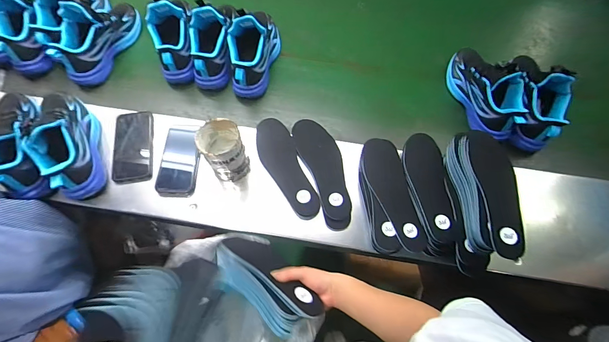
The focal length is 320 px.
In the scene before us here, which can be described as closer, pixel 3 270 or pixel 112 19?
pixel 3 270

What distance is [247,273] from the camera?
1.723 feet

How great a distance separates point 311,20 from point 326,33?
0.07 meters

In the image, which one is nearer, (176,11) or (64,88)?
(176,11)

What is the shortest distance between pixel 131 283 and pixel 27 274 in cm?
49.1

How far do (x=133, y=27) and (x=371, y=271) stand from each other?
98.5 cm

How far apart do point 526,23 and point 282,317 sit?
1.03 m

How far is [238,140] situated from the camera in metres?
0.59

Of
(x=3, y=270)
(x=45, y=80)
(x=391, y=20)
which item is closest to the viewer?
(x=3, y=270)

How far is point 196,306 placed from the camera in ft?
1.17

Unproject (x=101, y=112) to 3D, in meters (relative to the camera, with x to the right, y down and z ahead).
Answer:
(-0.497, -0.143, 0.778)

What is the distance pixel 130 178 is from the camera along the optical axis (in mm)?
673

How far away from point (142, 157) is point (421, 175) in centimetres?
59.4

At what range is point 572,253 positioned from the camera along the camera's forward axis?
27.59 inches

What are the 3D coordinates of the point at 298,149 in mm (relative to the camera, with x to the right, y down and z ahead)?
(-13, -47, 702)

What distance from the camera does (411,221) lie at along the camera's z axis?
62.7 cm

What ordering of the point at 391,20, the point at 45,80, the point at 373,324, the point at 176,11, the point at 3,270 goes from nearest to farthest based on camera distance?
the point at 373,324 < the point at 3,270 < the point at 176,11 < the point at 45,80 < the point at 391,20

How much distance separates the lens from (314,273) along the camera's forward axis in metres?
0.52

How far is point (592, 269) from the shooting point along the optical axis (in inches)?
26.18

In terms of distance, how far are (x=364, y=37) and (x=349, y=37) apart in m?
0.06

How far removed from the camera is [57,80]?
2.680ft

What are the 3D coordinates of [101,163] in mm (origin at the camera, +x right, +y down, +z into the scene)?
(-427, -16, 669)

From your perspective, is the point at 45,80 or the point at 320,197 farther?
the point at 45,80
